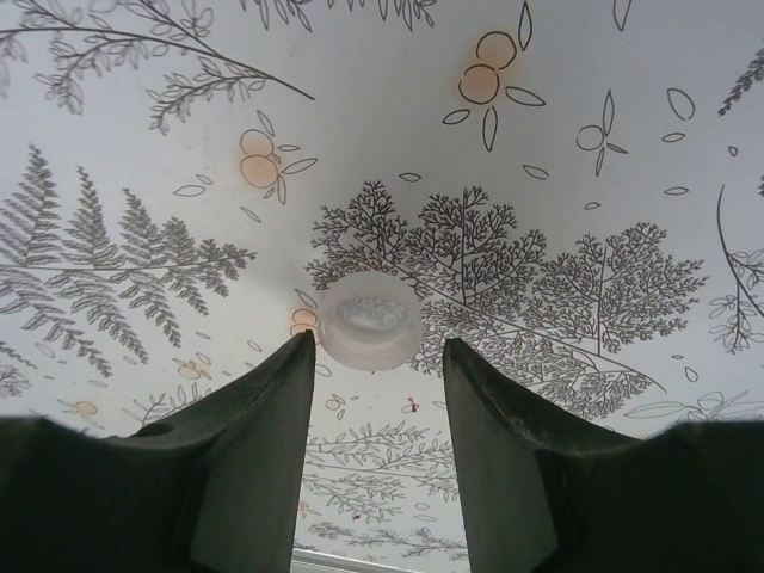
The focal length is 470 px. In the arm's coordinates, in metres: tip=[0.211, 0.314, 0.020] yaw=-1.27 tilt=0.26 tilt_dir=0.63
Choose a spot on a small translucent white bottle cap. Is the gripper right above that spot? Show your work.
Small translucent white bottle cap: pixel (370, 313)
Going straight down, the gripper lands at: (381, 327)
Offset right in the picture ≈ -0.004 m
Offset up in the picture ≈ 0.005 m
Picture right, in the arm's axes = (cos(yaw), sin(yaw)) = (cos(-1.27), sin(-1.27)) = (0.296, -0.955)
Picture up, in the arm's axes = (-sin(yaw), cos(yaw)) = (0.955, 0.296)
Move = offset right × picture right + offset up × picture up = -0.004 × (0.296, -0.955) + 0.005 × (0.955, 0.296) = (0.004, 0.005) m
Goal = tip + move = (0.211, 0.314) + (0.004, 0.005) = (0.215, 0.319) m
Distance to move = √(0.004² + 0.005²) = 0.006 m
Lined up (within 0.02 m)? 0.006 < 0.02, so yes
